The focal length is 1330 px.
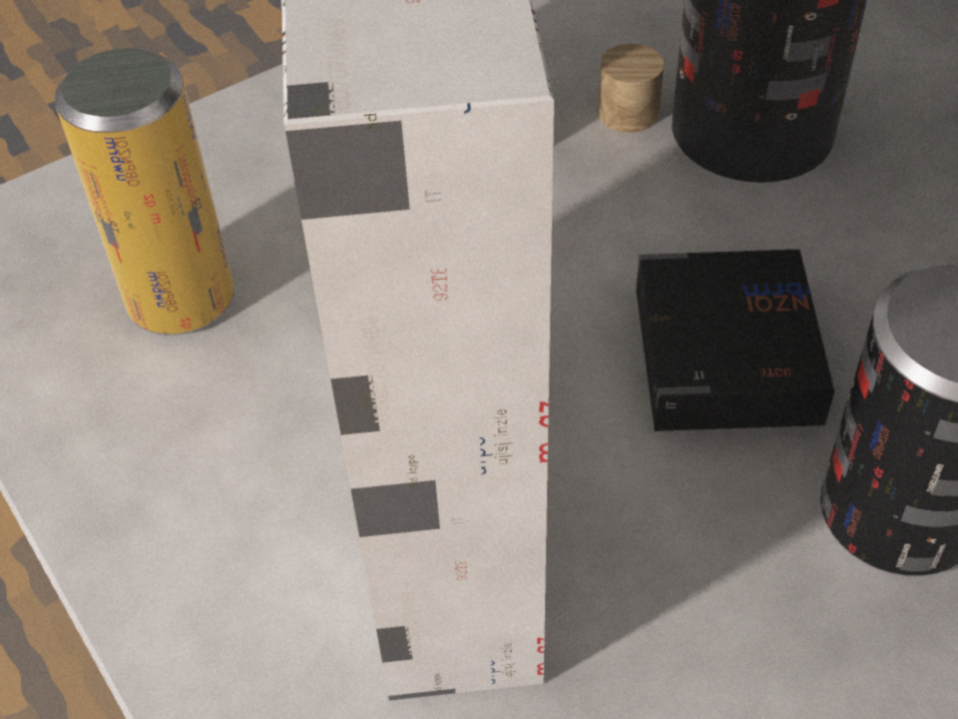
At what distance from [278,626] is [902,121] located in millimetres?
433

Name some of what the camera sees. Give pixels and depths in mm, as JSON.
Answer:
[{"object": "box", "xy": [434, 315], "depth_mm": 348}]

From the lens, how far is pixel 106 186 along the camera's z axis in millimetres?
564

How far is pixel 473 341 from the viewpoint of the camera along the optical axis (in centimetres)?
35.8

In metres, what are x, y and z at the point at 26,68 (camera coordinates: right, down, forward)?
(-0.672, -0.432, 1.980)

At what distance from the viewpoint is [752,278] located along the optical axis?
61.8 centimetres

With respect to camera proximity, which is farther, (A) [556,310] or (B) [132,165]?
(A) [556,310]

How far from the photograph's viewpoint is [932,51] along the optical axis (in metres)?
0.763

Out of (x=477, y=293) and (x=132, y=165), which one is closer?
(x=477, y=293)

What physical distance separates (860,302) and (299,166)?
0.405 meters

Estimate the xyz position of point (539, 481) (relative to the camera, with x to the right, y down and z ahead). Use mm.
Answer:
(19, 38, 412)

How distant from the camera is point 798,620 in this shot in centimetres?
53.4

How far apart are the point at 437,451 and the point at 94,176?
9.75 inches

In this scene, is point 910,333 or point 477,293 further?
point 910,333

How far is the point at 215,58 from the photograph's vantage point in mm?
1982

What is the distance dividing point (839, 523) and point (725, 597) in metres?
0.056

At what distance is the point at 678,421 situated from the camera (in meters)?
0.590

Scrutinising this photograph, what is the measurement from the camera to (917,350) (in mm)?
464
